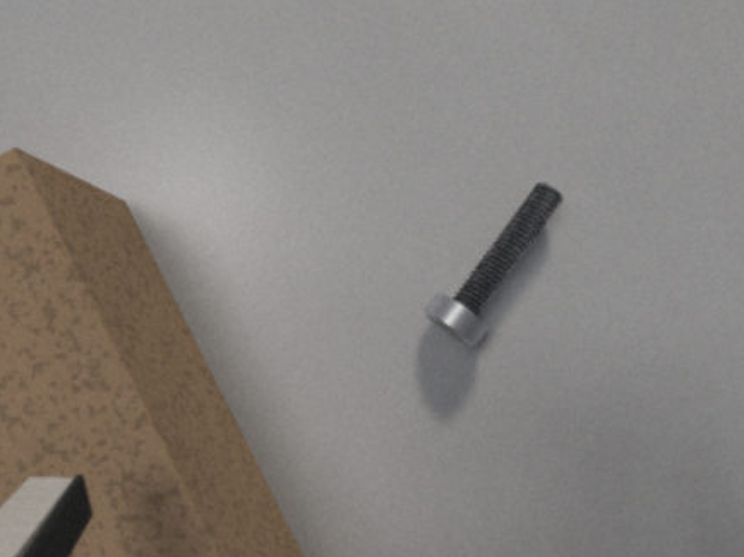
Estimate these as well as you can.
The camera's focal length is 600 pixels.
Input: How far the fingers are from the spot at <158, 45>, in centimeters?
Output: 13.5
Input: For a straight-on approach to the bolt at <494, 268>, what lateral and vertical repositioning does the gripper need first, in centimeters? Count right and up as positive.
Output: 2.1, 1.0
Input: State whether the spot at <684, 163> appears left or right of the gripper.
Output: right
Input: Along the approach direction, how far is the bolt at <494, 268> past the fingertips, in centimeters?
Output: 6.8
Input: I need the approach-axis distance from the fingertips to the spot at <684, 163>. (Unit: centimeters)
Output: 8.9
Input: Identify whether the end effector should move up or down in the wrist image to point at the spot at <684, 163>.
Output: up
